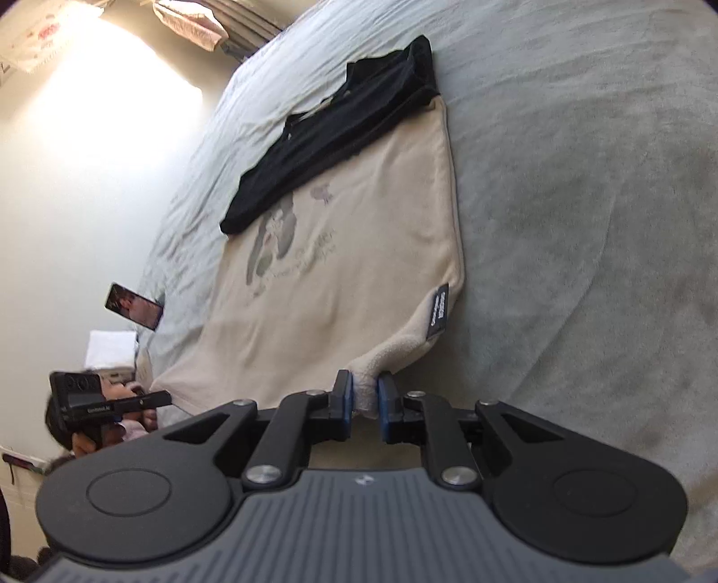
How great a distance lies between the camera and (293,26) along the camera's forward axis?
3.674 feet

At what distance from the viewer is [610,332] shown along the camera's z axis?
125mm

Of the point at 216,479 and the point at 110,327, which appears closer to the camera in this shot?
the point at 216,479

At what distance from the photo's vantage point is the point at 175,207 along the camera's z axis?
104.9 cm

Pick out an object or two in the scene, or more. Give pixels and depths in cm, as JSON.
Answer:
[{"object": "phone", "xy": [134, 306], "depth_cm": 69.2}, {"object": "black side-seam label", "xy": [439, 315], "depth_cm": 17.0}]

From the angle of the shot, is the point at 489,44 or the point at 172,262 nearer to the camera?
the point at 489,44

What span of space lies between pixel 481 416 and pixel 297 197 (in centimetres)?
34.7

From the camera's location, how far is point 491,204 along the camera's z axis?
0.640 feet

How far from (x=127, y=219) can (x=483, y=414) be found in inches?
80.57

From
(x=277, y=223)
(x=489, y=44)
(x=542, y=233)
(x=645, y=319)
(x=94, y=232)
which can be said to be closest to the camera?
(x=645, y=319)

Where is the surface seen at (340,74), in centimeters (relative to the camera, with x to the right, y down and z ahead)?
(-3.5, -36.3, 45.6)

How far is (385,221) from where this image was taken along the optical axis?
0.255 m

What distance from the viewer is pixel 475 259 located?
192 mm

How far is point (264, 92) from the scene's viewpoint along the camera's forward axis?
786 mm

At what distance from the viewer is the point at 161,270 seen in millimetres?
865

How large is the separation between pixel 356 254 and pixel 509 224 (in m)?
0.124

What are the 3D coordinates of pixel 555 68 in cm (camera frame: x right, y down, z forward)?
(15.3, -18.1, 18.4)

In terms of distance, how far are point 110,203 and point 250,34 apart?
5.497 feet
